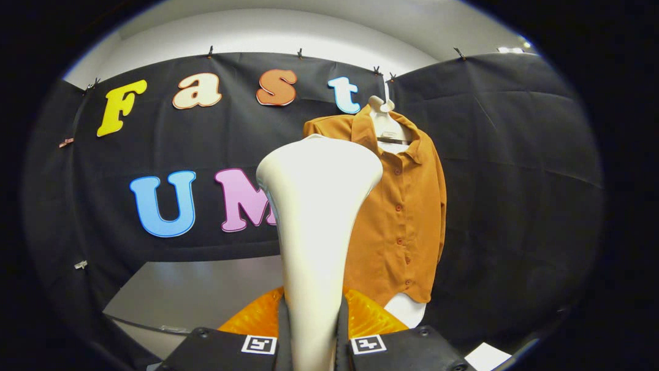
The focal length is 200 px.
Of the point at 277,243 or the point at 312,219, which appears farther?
the point at 277,243

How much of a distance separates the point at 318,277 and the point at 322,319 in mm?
30

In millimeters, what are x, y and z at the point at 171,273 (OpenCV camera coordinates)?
(-408, 253, 351)

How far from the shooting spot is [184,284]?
0.32 m

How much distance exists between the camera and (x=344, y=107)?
109.9 centimetres

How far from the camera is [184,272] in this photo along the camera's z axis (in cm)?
37.1

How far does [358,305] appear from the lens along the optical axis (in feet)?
0.32

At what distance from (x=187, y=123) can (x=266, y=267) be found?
77.1 centimetres

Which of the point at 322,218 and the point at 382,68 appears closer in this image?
the point at 322,218

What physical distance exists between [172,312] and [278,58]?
1280 mm

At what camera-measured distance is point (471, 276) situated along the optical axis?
28.24 inches

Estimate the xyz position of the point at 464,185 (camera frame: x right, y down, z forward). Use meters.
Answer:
(0.694, -0.020, 0.860)

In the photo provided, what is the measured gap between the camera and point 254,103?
84.5 centimetres

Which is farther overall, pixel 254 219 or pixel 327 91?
pixel 327 91

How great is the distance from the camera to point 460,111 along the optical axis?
86.1 cm

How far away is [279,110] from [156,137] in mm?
607

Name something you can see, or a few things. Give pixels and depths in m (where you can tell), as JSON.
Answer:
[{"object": "orange-brown button-up shirt", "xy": [403, 214], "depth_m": 0.485}, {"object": "grey table", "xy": [206, 290], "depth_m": 0.312}, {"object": "white torso form", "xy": [387, 122], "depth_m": 0.508}, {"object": "white garment steamer", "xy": [316, 221], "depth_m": 0.109}, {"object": "white sheet", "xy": [487, 357]}]

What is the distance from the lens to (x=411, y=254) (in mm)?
488
